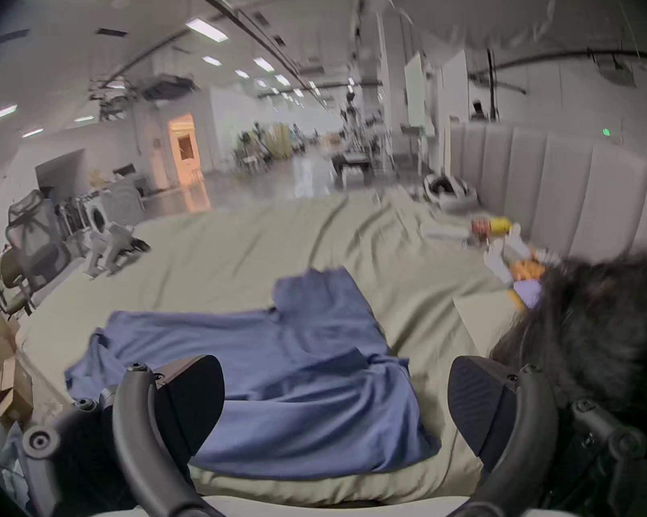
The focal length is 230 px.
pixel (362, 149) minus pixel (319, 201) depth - 319 centimetres
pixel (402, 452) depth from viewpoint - 18 centimetres
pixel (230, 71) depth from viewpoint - 534 centimetres
